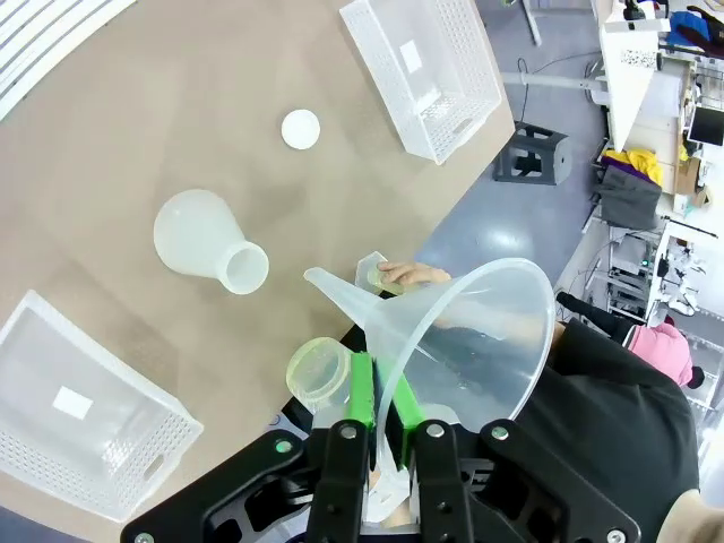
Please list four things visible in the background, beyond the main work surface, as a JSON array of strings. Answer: ["grey step stool", "yellow cloth", "person wearing a pink top", "dark screen"]
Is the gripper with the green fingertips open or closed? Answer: The gripper is closed on the rim of a translucent funnel.
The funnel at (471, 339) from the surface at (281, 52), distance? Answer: It's about 0.457 meters.
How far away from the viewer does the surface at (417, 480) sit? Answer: Maybe 0.086 meters.
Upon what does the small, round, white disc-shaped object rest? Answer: The small, round, white object rests on the brown surface of a table.
